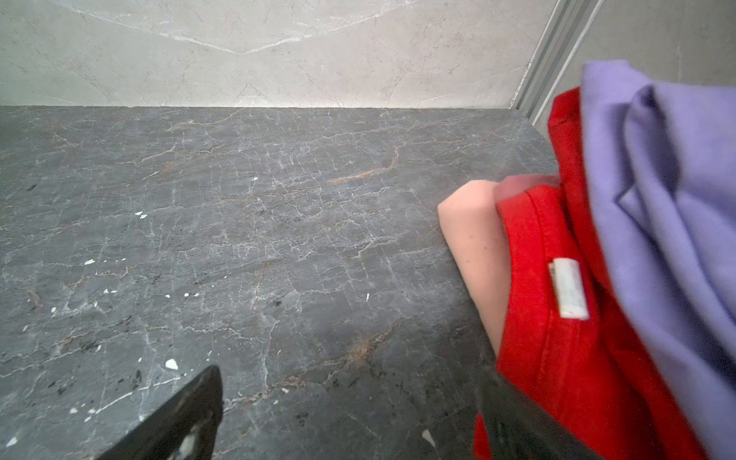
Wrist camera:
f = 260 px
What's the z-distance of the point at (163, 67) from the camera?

around 37.3 cm

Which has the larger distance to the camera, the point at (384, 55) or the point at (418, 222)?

the point at (384, 55)

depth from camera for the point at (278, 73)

around 38.6 cm

